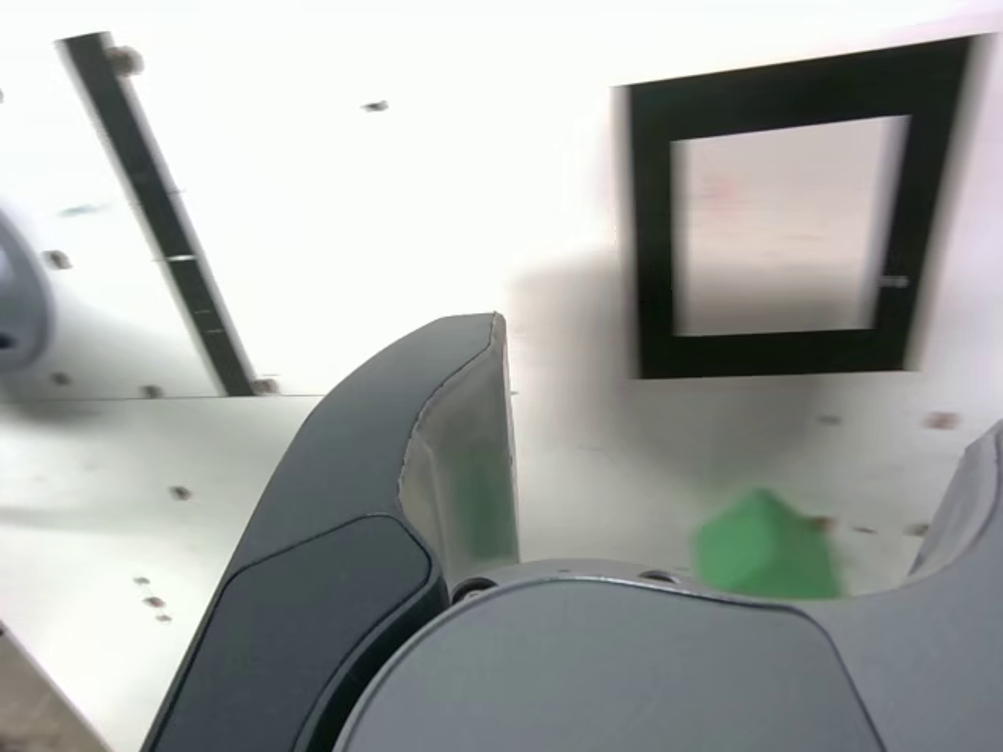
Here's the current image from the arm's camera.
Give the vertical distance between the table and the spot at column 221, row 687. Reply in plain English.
Relative to the table, the height of the spot at column 221, row 687 is 18.1 cm.
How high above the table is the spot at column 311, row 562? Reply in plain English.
Measured up from the table, the spot at column 311, row 562 is at 16.6 cm.
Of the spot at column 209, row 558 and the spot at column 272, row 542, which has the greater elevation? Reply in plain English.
The one that's higher is the spot at column 272, row 542.
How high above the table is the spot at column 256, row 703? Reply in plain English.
Relative to the table, the height of the spot at column 256, row 703 is 18.2 cm.
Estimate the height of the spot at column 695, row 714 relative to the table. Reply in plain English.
The spot at column 695, row 714 is 18.0 cm above the table.
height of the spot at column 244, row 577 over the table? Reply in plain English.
Relative to the table, the height of the spot at column 244, row 577 is 16.9 cm.
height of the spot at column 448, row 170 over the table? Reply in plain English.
The spot at column 448, row 170 is 0.0 cm above the table.
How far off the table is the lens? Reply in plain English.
The lens's height over the table is 20.9 cm.
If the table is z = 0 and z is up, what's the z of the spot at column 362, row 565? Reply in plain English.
Relative to the table, the height of the spot at column 362, row 565 is 16.6 cm.
